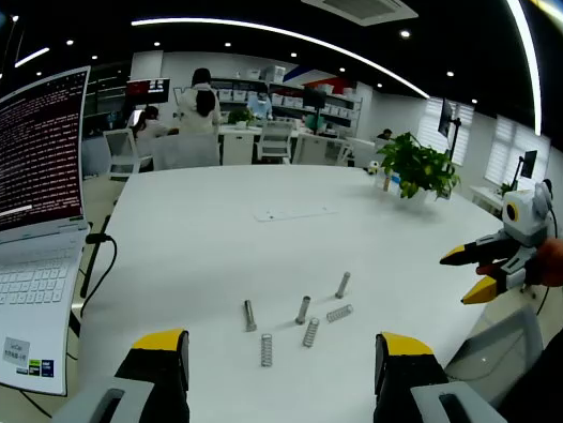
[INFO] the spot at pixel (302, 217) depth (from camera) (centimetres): 70.2
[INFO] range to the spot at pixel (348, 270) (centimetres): 48.5
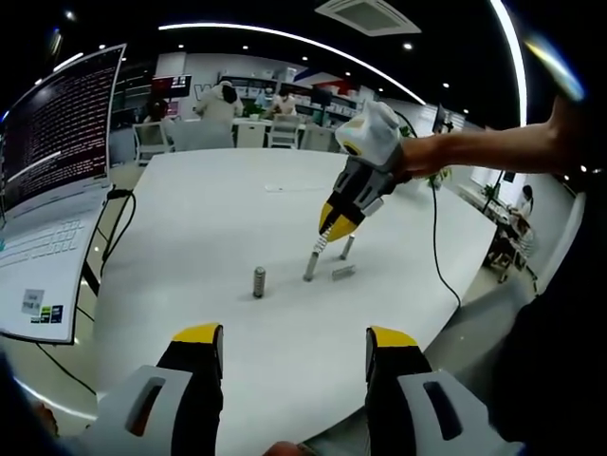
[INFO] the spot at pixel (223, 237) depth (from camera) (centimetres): 39.4
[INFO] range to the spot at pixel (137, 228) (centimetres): 35.5
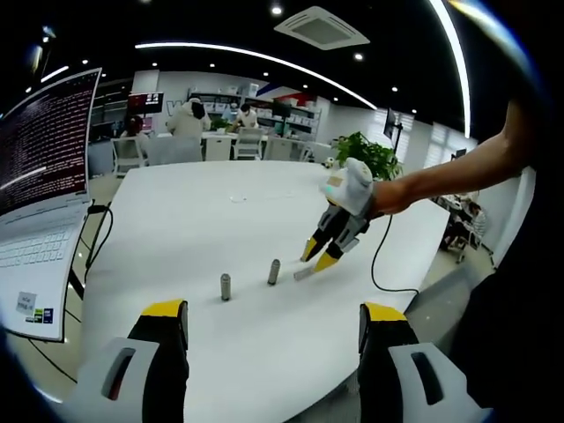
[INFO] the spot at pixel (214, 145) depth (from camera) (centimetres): 272.3
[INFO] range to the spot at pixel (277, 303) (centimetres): 30.0
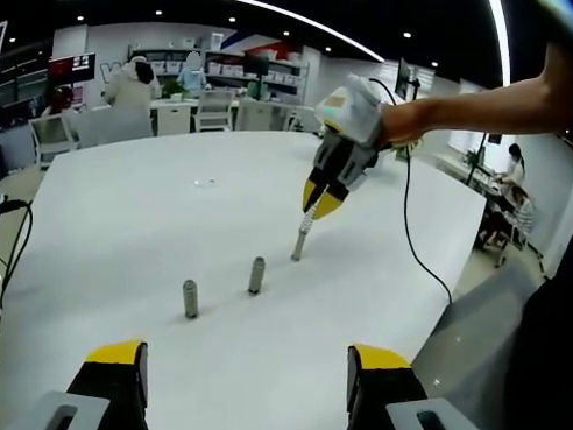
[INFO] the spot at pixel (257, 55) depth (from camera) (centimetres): 378.9
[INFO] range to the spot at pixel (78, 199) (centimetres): 43.0
